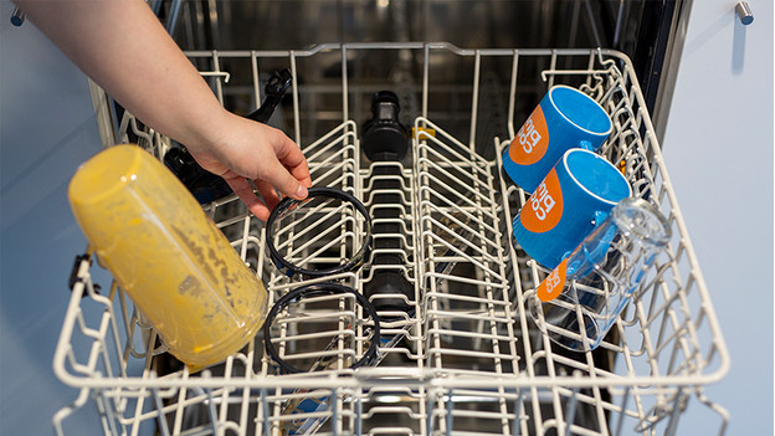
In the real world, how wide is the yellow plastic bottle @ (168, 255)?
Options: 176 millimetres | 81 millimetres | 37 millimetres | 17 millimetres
81 millimetres
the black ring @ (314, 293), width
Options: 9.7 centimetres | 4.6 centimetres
9.7 centimetres
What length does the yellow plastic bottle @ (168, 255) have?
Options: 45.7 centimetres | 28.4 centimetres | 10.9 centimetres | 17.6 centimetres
17.6 centimetres
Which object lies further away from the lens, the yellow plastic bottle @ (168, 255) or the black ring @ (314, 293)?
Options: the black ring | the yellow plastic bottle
the black ring
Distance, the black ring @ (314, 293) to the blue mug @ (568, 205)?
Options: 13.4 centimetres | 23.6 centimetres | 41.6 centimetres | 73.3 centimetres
23.6 centimetres
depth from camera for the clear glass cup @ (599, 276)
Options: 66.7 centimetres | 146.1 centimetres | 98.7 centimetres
98.7 centimetres
